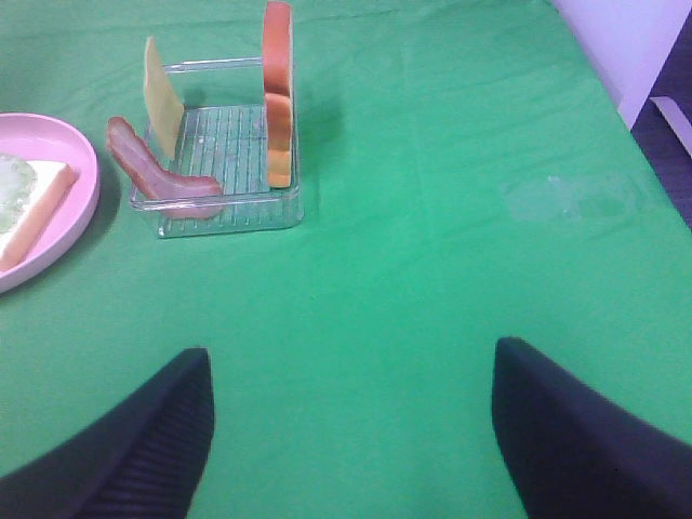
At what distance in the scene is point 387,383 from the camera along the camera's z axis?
37.1 centimetres

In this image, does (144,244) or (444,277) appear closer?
(444,277)

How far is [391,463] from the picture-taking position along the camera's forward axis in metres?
0.338

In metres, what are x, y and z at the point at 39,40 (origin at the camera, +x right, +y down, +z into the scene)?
(-0.367, -0.240, 0.654)

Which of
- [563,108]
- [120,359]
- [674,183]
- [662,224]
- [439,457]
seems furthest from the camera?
[674,183]

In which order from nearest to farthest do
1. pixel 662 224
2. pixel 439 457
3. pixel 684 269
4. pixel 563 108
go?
pixel 439 457 < pixel 684 269 < pixel 662 224 < pixel 563 108

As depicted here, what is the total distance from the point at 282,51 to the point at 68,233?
0.219 m

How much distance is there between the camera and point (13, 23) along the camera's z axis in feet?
2.232

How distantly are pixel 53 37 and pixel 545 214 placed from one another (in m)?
0.599

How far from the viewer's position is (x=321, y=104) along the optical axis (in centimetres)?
56.4

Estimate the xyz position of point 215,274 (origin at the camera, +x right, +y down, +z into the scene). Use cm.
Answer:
(-10.4, 2.7, 43.2)

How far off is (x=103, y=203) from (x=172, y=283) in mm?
117

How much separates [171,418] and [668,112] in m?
2.003

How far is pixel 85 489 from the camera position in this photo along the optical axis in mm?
67

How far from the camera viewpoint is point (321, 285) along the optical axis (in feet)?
1.384

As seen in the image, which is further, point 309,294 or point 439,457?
point 309,294

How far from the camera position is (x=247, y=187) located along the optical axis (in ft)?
1.611

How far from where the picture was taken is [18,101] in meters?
0.581

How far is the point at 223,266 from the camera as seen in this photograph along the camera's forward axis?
1.432ft

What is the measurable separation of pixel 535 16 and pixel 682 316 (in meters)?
0.417

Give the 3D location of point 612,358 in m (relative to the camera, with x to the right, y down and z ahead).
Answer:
(0.184, 0.082, 0.378)

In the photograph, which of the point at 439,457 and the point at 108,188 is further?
the point at 108,188

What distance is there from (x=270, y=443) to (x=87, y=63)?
1.625 feet
